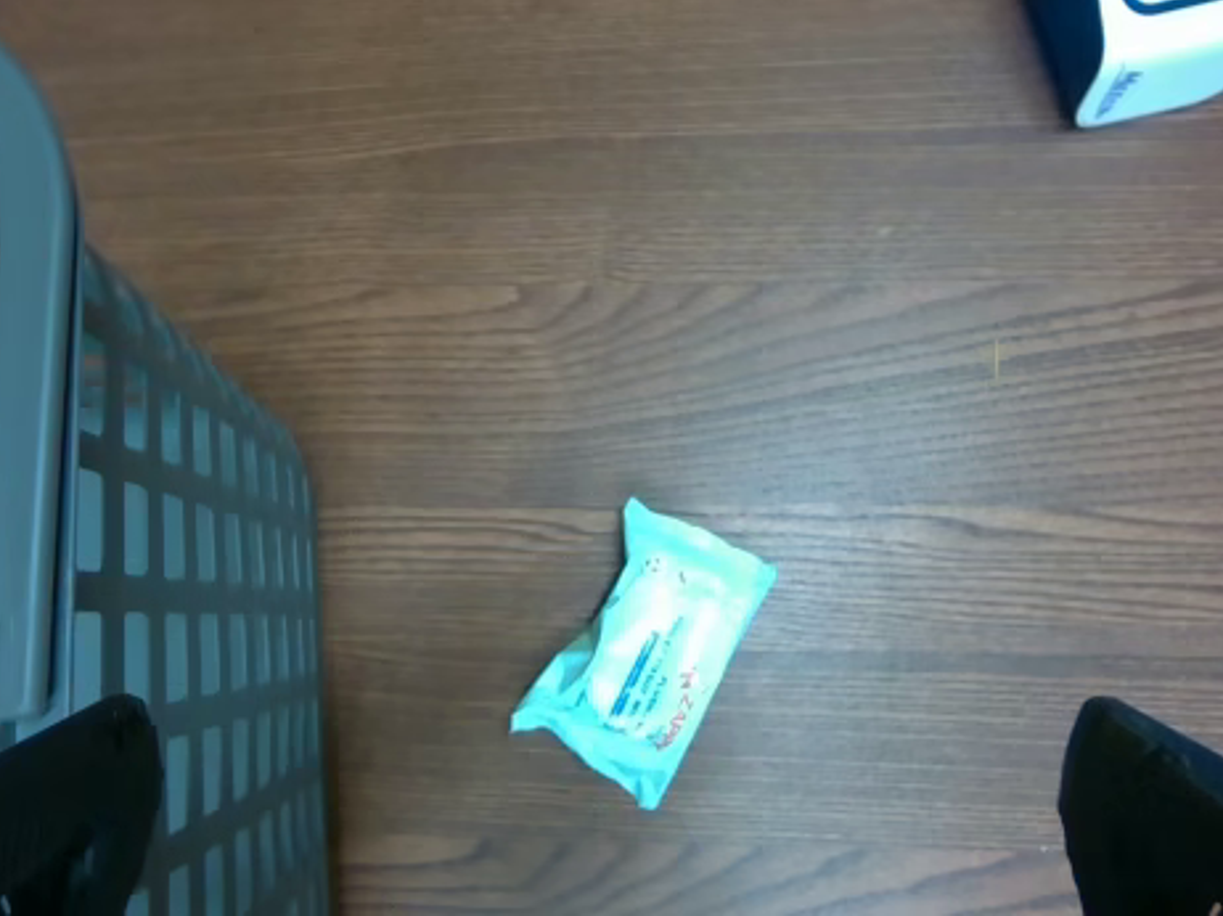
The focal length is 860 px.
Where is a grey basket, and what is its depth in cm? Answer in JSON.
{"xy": [30, 491], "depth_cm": 17.0}
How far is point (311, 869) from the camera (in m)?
0.364
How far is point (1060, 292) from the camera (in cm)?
45.3
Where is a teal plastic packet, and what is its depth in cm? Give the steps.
Pixel: (620, 694)
Edge pixels: (585, 761), (708, 533)
Size in pixels = sqrt((708 - 585)**2 + (761 - 533)**2) = 259 px
Real size ~ 12.3 cm
Depth = focal length * real size / size in pixels = 860 * 12.3 / 259 = 40.8 cm
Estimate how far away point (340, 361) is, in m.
0.473
